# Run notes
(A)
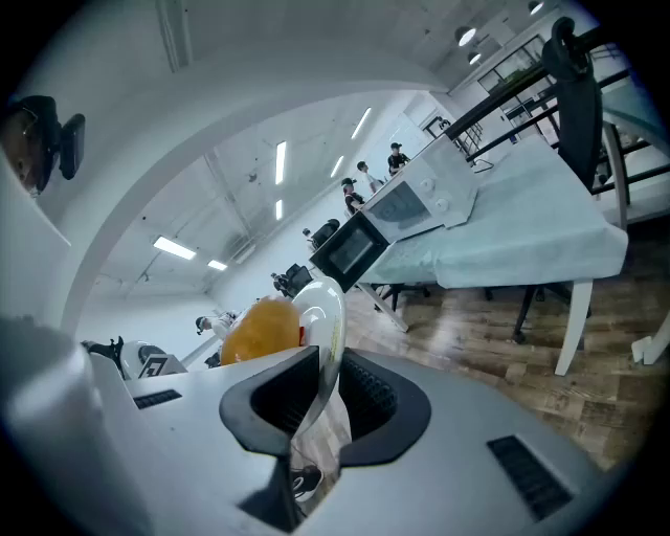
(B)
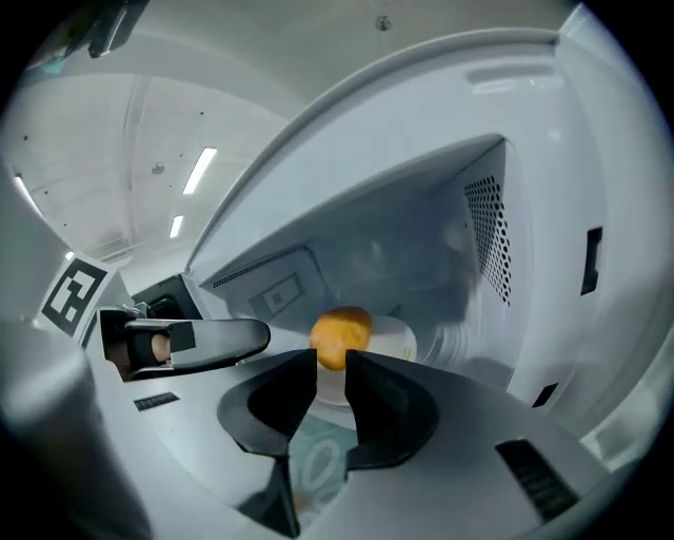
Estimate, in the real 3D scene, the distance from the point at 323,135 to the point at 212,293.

23.4 cm.

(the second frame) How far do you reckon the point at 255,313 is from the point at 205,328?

18.3 cm.

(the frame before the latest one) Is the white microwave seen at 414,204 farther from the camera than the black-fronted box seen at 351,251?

No.

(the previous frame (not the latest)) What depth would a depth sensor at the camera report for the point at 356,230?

77.0 cm.

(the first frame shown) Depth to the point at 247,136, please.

228.7 cm.

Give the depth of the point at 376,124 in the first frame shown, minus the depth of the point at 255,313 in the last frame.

367.1 cm.

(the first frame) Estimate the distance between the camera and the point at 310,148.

377.4 cm.

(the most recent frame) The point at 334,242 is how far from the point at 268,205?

28.9 cm.

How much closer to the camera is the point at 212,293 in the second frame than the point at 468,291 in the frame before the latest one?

82.0 cm.

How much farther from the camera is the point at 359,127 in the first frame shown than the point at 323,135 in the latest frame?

385.3 cm.

